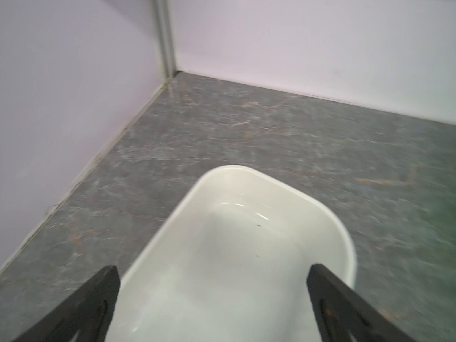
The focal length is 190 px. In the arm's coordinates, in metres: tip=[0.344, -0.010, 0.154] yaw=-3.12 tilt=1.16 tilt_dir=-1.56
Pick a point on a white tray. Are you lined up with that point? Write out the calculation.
White tray: at (228, 169)
Where the gripper would land if it went straight down: (207, 312)
Gap right in the image ≈ 0.027 m
Gap up in the image ≈ 0.128 m
Image right, in the arm's axes = (cos(yaw), sin(yaw)) = (cos(-3.12), sin(-3.12)) = (-1.000, -0.022)
Image up, in the arm's axes = (-sin(yaw), cos(yaw)) = (0.022, -1.000)
Move = gap right × image right + gap up × image up = 0.027 × (-1.000, -0.022) + 0.128 × (0.022, -1.000) = (-0.024, -0.129) m
Target = tip + move = (0.344, -0.010) + (-0.024, -0.129) = (0.320, -0.139) m
Length of the move = √((-0.024)² + (-0.129)²) = 0.131 m
Lined up (within 0.02 m)? 0.131 ≥ 0.02, so no
